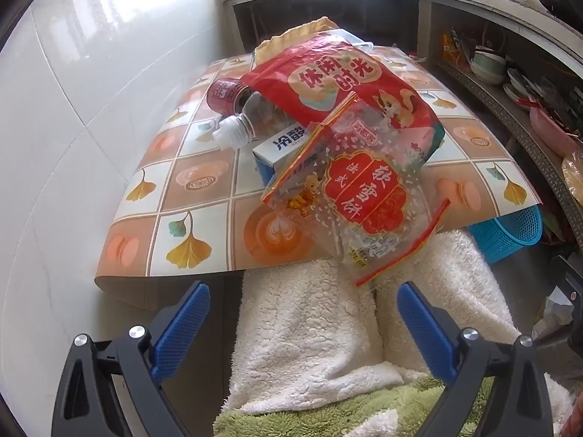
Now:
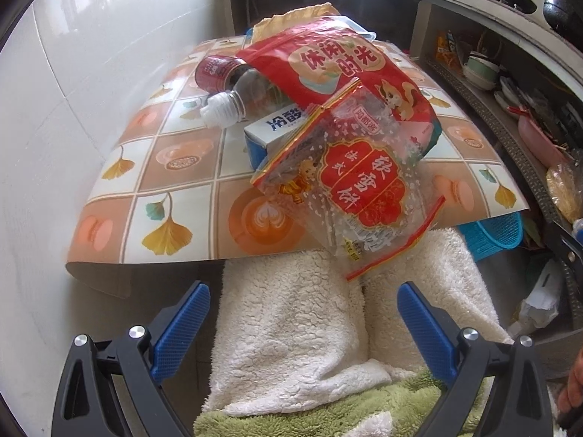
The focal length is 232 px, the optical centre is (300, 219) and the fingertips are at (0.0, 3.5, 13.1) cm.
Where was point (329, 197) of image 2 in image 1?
[334, 208]
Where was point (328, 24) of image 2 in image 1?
[325, 39]
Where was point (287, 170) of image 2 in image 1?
[293, 186]
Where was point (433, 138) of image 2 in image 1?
[435, 142]
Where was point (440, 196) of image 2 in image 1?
[444, 199]
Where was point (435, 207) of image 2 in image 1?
[439, 210]
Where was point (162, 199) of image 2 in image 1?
[183, 217]
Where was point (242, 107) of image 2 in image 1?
[251, 128]
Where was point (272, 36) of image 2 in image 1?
[272, 58]
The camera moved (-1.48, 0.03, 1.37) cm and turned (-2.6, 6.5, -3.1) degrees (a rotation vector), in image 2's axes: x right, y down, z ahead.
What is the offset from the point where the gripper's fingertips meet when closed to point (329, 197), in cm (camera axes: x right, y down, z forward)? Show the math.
Match in image 1: (334, 208)
Lens distortion: small
With the camera's turn undone = (334, 208) rotated by (2.6, -6.5, 3.1) degrees = (308, 199)
Parallax in x = 308 − 329 = -21 px
Pixels from centre = 308 − 300 = 8 px
Depth = (focal length × move right − pixels from centre × move ahead) ÷ parallax = (232 × (-1.48) − 8 × 1.37) ÷ (-21) = (-343.36 − 10.96) ÷ (-21) = -354.32 ÷ (-21) = 16.9 cm
Right of the camera = (x − centre x) × depth ÷ focal length = (329 − 300) × 16.9 ÷ 232 = 2.1 cm
Down from the camera = (y − centre y) × depth ÷ focal length = (197 − 219) × 16.9 ÷ 232 = -1.6 cm
Offset = (right, down, depth) − fingertips = (2.1, -1.6, 16.9) − (0.0, 3.5, 13.1) = (2.1, -5.1, 3.8) cm
Between the fingers? no
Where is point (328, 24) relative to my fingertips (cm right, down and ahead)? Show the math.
Match in image 1: (325, 39)
Lens distortion: large, but it mostly cancels out here
With the camera's turn undone = (325, 39) rotated by (2.6, -6.5, 3.1) degrees = (309, 24)
Parallax in x = 309 − 328 = -19 px
Pixels from centre = 309 − 300 = 9 px
Depth = (focal length × move right − pixels from centre × move ahead) ÷ parallax = (232 × (-1.48) − 9 × 1.37) ÷ (-19) = (-343.36 − 12.33) ÷ (-19) = -355.69 ÷ (-19) = 18.7 cm
Right of the camera ≈ 3.1 cm
Down from the camera ≈ -21.8 cm
Offset = (right, down, depth) − fingertips = (3.1, -21.8, 18.7) − (0.0, 3.5, 13.1) = (3.1, -25.3, 5.6) cm
Between the fingers? no
